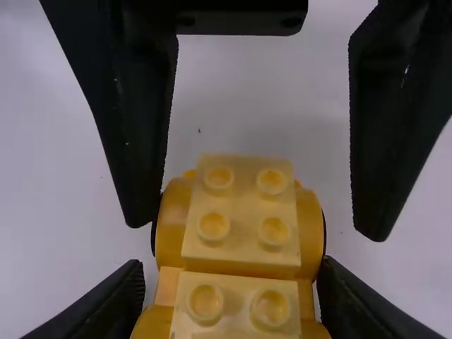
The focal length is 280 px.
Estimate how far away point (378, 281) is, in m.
0.110
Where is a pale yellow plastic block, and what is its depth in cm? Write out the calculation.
Position in the image: (217, 305)
Endpoints: (175, 305), (298, 305)
Size in the image = 298 - 175 = 123 px
Physical size: about 3.0 cm
Distance = focal length * physical size / size in the image = 280 * 3.0 / 123 = 6.8 cm
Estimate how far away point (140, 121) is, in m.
0.078
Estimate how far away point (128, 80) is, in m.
0.069
